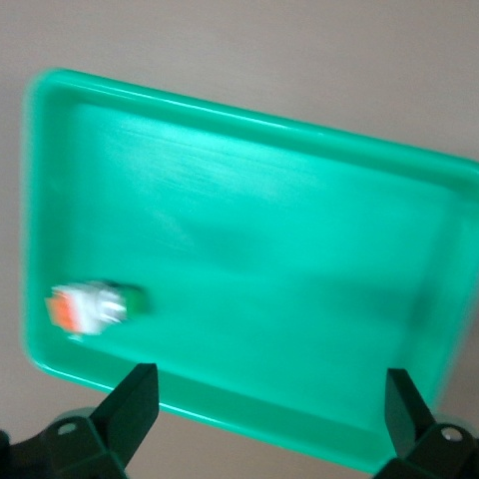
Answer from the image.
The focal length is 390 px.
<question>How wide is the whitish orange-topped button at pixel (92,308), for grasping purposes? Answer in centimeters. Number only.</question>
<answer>4.3</answer>
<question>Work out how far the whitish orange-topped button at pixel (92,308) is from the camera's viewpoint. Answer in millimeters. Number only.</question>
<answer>303</answer>
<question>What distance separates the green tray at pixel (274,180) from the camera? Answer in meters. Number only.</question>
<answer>0.285</answer>
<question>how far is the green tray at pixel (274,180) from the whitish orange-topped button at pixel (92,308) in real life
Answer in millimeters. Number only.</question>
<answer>176</answer>
